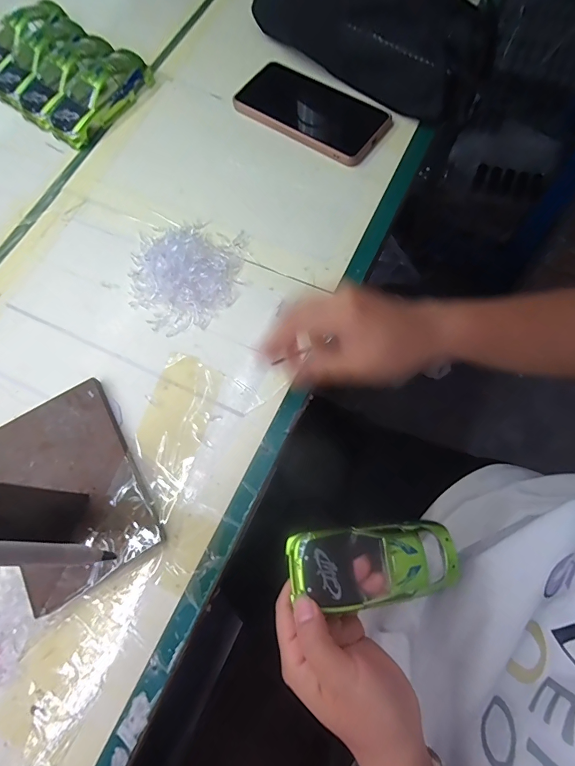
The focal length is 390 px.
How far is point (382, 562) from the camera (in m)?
0.259
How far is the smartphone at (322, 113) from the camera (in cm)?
41.9
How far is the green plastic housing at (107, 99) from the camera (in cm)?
43.6
